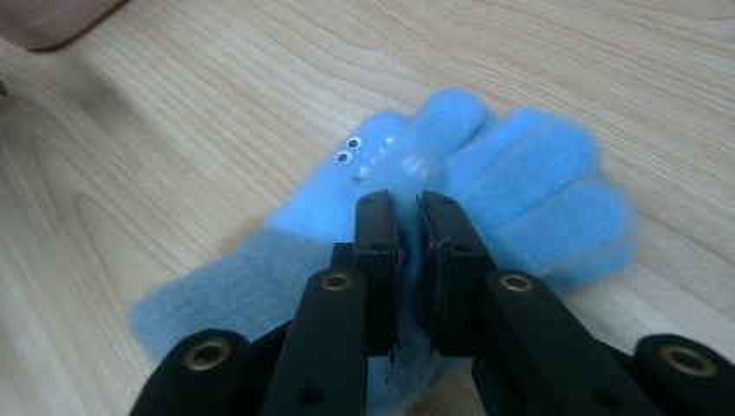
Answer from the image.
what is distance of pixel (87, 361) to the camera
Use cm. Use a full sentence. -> From the lens, pixel (87, 361) is about 12.6 cm away.
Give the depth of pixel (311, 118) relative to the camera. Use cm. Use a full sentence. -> In camera coordinates, pixel (311, 118) has a depth of 15.2 cm.
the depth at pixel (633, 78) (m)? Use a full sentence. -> Pixel (633, 78) is at a depth of 0.136 m.
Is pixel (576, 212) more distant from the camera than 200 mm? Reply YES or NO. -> NO
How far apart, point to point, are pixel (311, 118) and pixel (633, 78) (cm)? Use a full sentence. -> Going straight from pixel (311, 118) to pixel (633, 78) covers 12.1 cm.
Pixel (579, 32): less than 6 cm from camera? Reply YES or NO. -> NO
